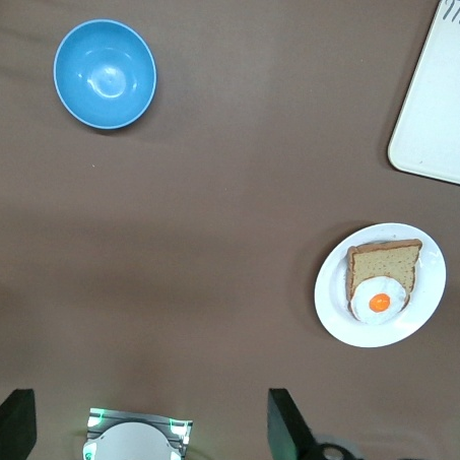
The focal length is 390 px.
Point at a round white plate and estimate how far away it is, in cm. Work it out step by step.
Pixel: (331, 304)
Edges: (316, 285), (444, 285)
Span in pixels = 444 - 316 = 128 px
Physical span: about 21.9 cm
Distance from the camera = focal length * physical span / span in pixels = 390 * 21.9 / 128 = 66.7 cm
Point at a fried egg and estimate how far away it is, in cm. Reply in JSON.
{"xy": [379, 297], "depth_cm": 65.5}
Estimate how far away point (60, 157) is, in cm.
59.7
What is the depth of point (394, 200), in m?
0.64
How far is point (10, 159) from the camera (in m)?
0.59
